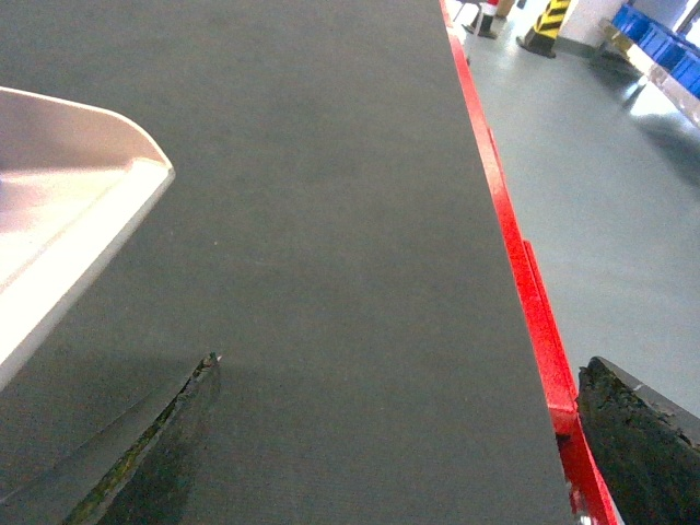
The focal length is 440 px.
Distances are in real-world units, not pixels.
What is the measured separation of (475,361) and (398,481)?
0.13m

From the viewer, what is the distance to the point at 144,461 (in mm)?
70

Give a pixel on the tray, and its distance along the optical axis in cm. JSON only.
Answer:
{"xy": [76, 186], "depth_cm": 23.3}

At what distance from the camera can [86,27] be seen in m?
0.62

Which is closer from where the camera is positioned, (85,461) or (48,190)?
(85,461)

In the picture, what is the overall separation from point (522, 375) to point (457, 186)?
0.29 meters

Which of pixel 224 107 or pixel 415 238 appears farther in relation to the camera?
pixel 224 107

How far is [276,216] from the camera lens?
0.46 meters

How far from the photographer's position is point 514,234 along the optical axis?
552 millimetres

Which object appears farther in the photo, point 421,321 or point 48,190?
point 421,321

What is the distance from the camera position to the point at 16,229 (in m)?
0.21

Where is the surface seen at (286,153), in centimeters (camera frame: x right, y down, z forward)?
(-9.1, -14.4, 54.0)

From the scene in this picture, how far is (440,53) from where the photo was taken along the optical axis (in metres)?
0.90

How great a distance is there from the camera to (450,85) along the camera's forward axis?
2.660ft

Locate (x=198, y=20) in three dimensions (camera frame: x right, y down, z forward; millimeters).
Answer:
(-272, -422, 731)

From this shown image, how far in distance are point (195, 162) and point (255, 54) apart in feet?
1.03

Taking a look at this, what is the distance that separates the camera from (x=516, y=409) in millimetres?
370

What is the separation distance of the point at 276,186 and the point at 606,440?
44.6 centimetres
